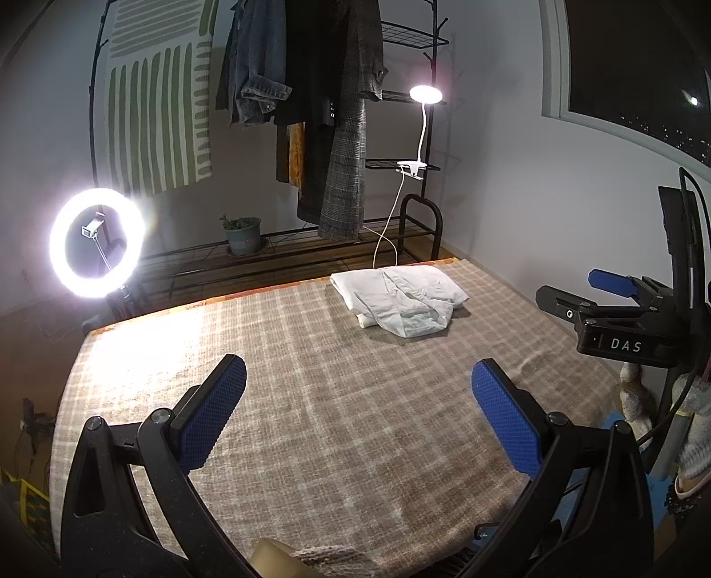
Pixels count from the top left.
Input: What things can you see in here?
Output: Folded white cloth, checked tablecloth, lamps, hanging clothes, potted plant, window, grippers
Input: Can you tell if the spot at column 389, row 109 is closer to the camera than the spot at column 534, row 266? (Y/N)
Output: N.
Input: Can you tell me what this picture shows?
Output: Black grippers with blue pads reach over a table with a checked cover and a bundle of white fabric, with lit lamps and a clothes rack behind it.
Input: Estimate depth: the spot at column 386, row 513. I need it in metres.
Output: 0.253 metres.
Input: How much more distant than the white shirt at column 402, row 299 is the spot at column 153, row 206? I need it in metres.
Output: 0.467 metres.
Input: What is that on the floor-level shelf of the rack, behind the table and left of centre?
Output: A potted plant
Input: Relative to the camera, is the checked beige cloth at column 311, row 423 nearer than the spot at column 394, row 86? (Y/N)
Output: Y.
